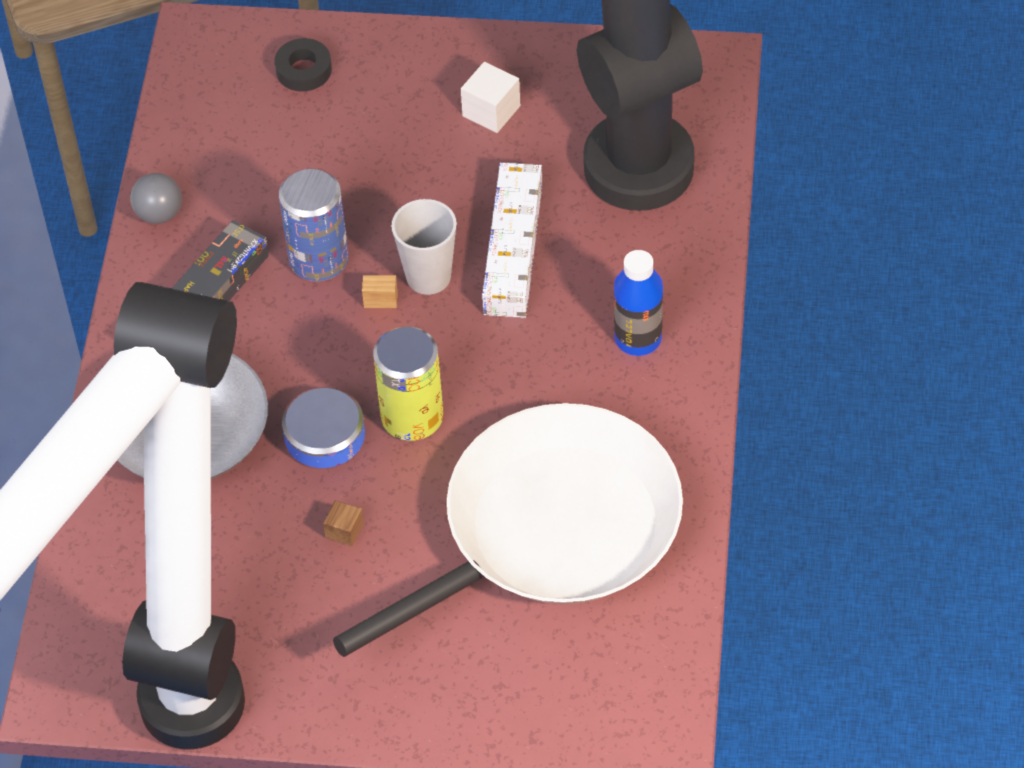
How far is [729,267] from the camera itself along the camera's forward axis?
323.9cm

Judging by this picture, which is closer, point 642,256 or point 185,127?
point 642,256

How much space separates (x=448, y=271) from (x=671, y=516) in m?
0.397

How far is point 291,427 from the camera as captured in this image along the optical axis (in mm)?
3093

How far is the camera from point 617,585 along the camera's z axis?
3.000m

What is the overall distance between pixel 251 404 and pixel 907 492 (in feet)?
4.317

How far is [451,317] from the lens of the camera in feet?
10.539

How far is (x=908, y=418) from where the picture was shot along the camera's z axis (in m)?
4.211

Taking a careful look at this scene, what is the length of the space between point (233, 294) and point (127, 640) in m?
0.536

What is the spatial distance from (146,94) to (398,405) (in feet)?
1.903

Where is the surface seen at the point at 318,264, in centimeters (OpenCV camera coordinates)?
(-21.0, -13.0, 321.6)

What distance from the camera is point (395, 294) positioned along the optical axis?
3.206m

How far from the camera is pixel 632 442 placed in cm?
307.6

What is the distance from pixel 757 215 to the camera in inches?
174.40

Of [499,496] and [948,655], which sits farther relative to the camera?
[948,655]

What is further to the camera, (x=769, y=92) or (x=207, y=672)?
(x=769, y=92)

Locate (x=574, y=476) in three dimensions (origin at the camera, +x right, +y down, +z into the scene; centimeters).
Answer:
(6.5, 9.6, 308.4)
